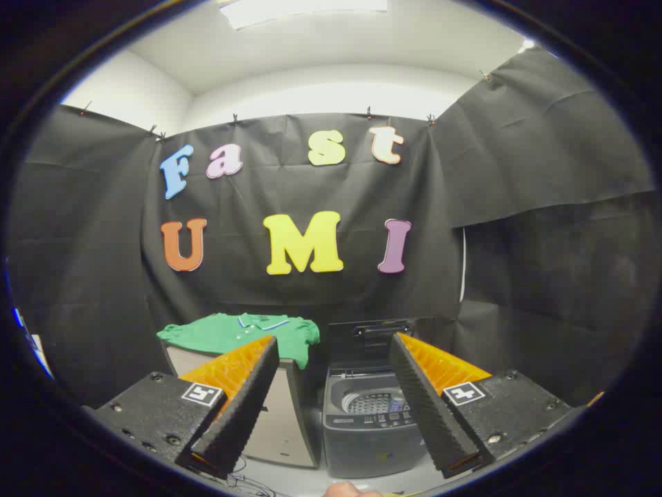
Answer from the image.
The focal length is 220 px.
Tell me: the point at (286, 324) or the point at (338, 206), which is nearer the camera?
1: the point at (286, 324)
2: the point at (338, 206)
1
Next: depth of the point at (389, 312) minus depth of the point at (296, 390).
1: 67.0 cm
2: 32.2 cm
1
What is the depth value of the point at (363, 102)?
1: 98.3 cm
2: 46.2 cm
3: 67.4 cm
1
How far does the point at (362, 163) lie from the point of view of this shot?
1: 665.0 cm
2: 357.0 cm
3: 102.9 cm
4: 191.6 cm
3
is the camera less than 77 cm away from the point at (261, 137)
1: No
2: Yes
1
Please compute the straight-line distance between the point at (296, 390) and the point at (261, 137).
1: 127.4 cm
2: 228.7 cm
1
